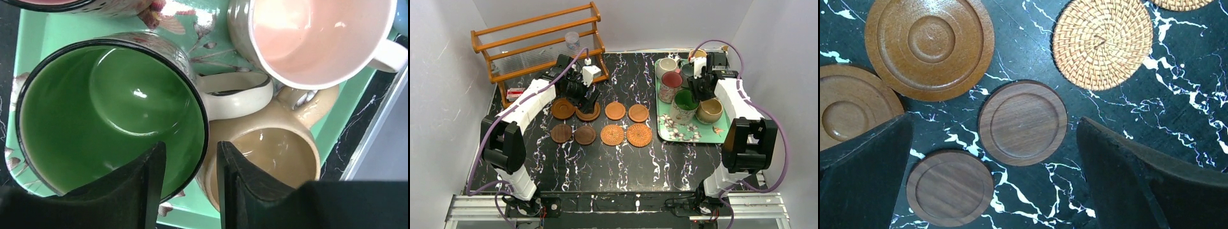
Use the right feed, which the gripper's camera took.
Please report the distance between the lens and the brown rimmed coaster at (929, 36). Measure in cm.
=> 24.4 cm
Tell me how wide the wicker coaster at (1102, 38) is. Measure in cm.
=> 9.9 cm
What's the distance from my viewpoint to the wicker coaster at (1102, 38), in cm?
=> 26.3 cm
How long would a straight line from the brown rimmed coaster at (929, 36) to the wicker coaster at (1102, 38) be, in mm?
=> 159 mm
